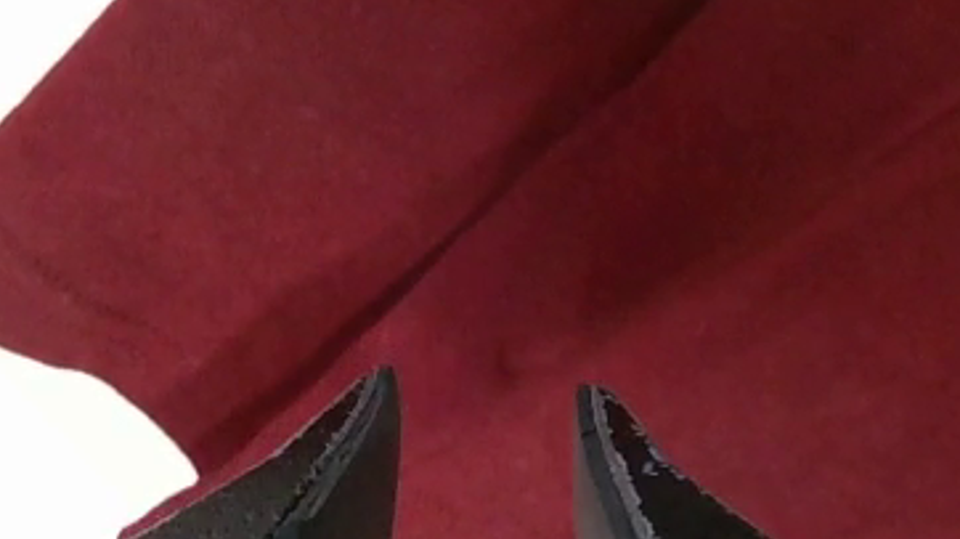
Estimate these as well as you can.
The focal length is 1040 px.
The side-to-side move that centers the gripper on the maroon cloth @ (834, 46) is 0.05 m to the right.
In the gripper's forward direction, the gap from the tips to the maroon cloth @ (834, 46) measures 0.04 m.
